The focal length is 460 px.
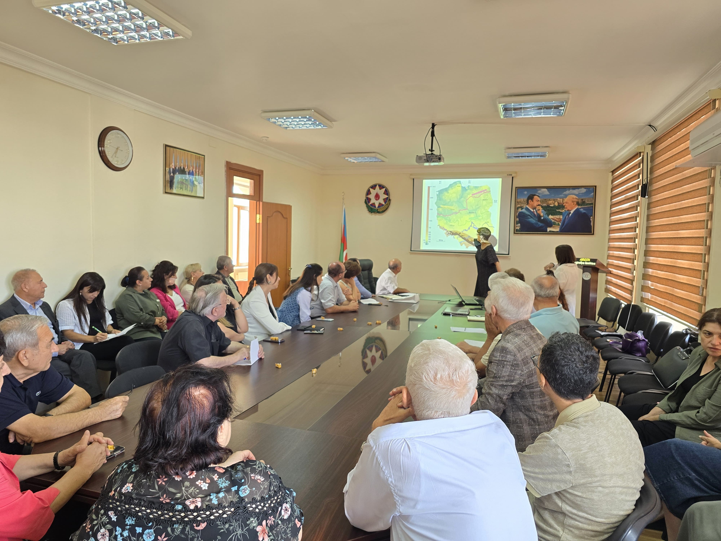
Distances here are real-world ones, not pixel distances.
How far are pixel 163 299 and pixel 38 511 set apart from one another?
396cm

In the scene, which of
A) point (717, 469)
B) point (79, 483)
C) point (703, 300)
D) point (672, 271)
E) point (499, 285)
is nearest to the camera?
point (79, 483)

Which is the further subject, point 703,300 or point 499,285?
point 703,300

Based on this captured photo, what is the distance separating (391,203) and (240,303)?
501 cm

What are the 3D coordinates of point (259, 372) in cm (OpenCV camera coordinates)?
(-59, 60, 268)

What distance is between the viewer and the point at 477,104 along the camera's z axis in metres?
4.74

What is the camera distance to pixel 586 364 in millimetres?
1534

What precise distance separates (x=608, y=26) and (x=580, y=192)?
231 inches

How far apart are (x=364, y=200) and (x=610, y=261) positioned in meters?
4.76

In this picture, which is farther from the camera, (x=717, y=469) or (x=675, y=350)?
(x=675, y=350)

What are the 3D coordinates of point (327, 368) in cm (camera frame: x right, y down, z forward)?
(-21, 61, 284)

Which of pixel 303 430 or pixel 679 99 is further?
pixel 679 99

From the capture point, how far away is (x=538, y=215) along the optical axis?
855 centimetres

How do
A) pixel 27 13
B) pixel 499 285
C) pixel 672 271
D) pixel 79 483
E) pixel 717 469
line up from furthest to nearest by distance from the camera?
1. pixel 672 271
2. pixel 27 13
3. pixel 499 285
4. pixel 717 469
5. pixel 79 483

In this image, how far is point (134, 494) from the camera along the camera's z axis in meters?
1.05

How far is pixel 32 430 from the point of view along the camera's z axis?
68.1 inches

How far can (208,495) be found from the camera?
3.44 feet

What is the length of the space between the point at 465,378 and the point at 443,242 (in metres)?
8.09

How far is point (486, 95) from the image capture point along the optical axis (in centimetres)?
443

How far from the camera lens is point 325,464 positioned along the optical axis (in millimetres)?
1614

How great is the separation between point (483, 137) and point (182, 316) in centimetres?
497

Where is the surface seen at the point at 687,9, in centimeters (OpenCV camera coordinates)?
(193, -154, 270)

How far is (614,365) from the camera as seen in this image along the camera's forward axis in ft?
12.9
